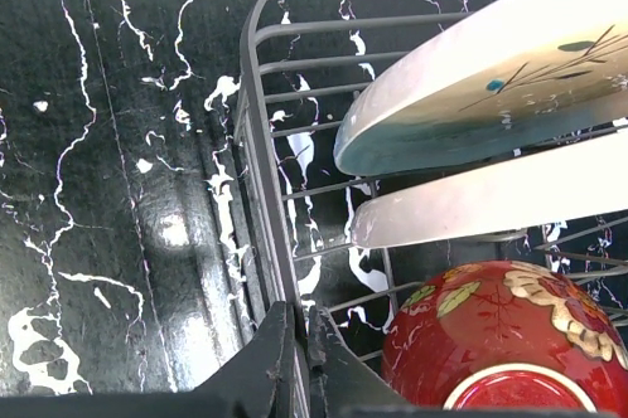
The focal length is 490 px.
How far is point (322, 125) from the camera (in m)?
0.260
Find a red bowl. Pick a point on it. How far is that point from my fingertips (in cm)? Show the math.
Where the fingertips would meet: pixel (305, 319), depth ≈ 14.9 cm
Red bowl: pixel (496, 333), depth ≈ 19.6 cm
Ahead = object depth - fingertip depth = 19.6 - 14.9 = 4.7 cm
Right of the fingertips ≈ 7.6 cm
Down from the fingertips ≈ 1.2 cm
Total distance = sqrt(ahead^2 + right^2 + down^2) = sqrt(4.7^2 + 7.6^2 + 1.2^2) = 9.0 cm
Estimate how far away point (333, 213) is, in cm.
26.8
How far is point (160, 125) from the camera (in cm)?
23.1
